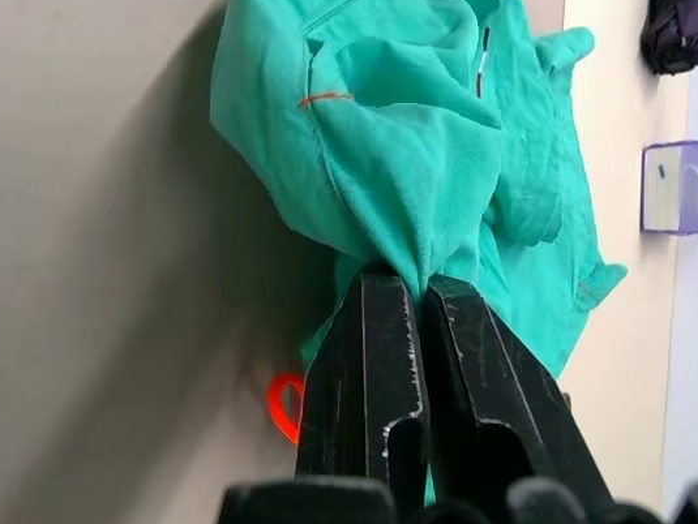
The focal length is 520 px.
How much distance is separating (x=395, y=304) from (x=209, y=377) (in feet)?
0.356

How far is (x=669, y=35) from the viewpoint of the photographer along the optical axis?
0.475 metres

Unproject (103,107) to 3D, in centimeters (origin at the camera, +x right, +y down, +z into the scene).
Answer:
(-6.3, -4.0, 13.5)

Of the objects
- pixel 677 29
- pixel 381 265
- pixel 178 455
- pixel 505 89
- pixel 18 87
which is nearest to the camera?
pixel 381 265

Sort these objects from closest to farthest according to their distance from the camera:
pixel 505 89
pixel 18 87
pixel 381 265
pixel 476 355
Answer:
pixel 476 355
pixel 381 265
pixel 18 87
pixel 505 89

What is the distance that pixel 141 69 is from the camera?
141mm

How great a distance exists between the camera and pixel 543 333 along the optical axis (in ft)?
1.097

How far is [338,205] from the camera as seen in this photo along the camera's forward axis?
9.1 cm

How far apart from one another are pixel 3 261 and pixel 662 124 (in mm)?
633

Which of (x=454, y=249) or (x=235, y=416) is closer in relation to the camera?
(x=454, y=249)

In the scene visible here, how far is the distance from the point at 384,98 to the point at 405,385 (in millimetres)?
86

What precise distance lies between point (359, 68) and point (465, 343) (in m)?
0.085

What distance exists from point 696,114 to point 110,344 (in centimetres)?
70.5

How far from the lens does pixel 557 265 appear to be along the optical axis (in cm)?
34.3

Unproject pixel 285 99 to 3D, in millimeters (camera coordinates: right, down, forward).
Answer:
(-11, -30, 94)

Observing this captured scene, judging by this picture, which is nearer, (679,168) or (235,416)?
(235,416)

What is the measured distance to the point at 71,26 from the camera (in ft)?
0.420

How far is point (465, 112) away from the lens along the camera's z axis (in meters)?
0.123

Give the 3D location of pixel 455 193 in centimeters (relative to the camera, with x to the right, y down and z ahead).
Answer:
(2.1, -1.4, 10.1)

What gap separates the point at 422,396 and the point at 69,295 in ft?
0.349

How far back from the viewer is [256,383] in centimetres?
17.9

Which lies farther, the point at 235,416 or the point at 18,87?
the point at 235,416

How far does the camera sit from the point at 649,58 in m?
0.500
